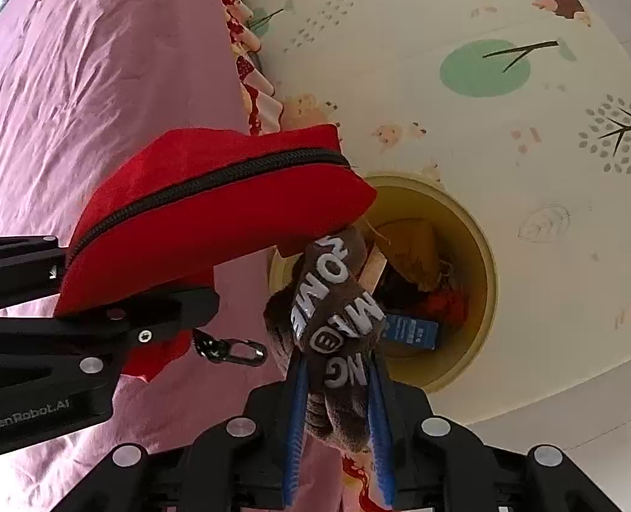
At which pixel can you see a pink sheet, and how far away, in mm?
(105, 56), 330 mm

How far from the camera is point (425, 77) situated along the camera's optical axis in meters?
0.717

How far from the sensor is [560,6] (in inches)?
24.19

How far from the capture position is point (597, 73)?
1.896 ft

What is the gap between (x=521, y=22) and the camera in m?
0.649

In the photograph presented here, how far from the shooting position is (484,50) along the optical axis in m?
0.676

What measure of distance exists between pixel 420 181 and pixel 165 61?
0.338 meters

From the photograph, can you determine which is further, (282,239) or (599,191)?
(599,191)

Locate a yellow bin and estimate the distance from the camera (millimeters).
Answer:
(482, 280), 432 millimeters

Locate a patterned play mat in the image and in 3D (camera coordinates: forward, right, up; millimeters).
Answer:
[489,56], at (671, 374, 442)

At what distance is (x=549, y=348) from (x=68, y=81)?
856mm

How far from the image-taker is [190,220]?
0.106 metres

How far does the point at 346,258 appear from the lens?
0.119 metres

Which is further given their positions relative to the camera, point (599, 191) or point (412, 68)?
point (412, 68)

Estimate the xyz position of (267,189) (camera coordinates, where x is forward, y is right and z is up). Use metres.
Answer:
(0.120, -0.016, 0.022)

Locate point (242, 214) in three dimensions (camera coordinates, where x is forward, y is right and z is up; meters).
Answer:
(0.113, -0.022, 0.013)

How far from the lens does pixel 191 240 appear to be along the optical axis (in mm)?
107

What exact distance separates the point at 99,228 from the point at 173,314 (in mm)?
43

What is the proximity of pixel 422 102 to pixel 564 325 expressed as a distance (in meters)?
0.528
